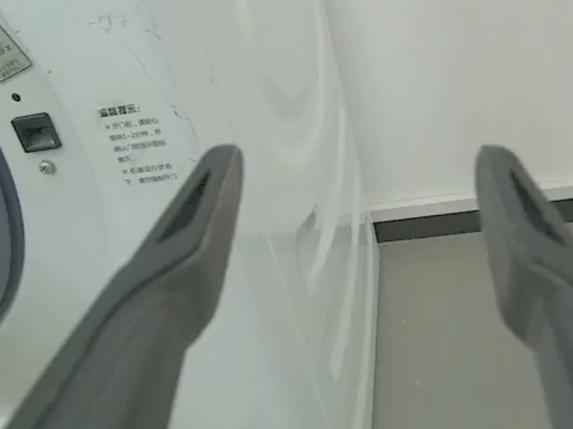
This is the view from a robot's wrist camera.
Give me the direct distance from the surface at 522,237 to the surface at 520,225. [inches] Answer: 0.1in.
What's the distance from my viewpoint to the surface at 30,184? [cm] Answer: 36.6cm.
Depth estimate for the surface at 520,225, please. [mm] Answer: 90mm.
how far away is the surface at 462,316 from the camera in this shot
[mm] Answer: 792mm.
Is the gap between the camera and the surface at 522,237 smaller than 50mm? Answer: Nope.
